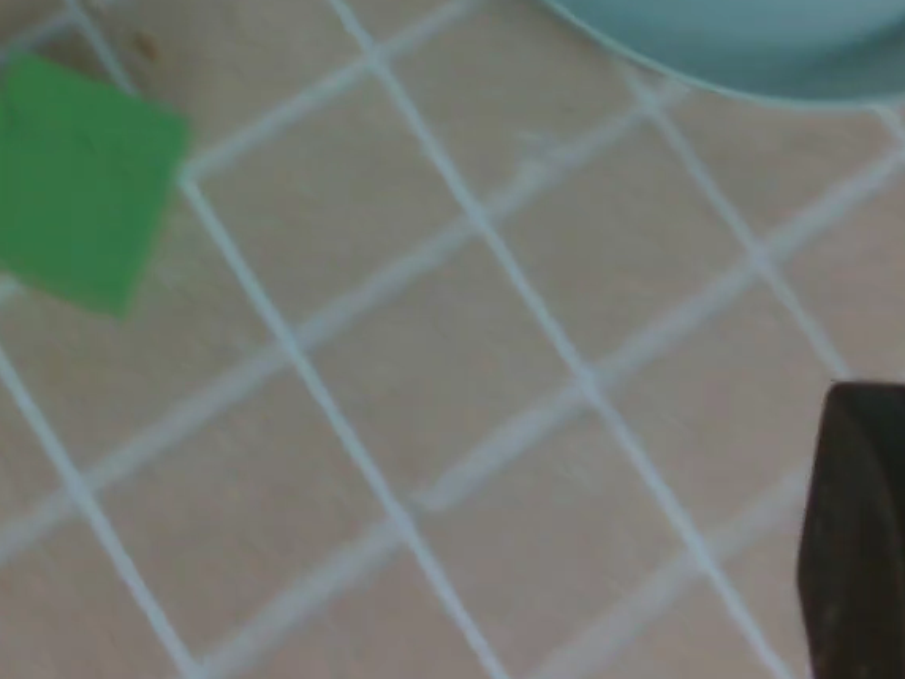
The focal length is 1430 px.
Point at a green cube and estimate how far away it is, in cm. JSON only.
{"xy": [65, 184], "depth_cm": 25.4}
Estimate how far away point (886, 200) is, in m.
0.320
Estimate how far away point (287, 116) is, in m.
0.300
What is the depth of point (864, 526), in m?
0.100
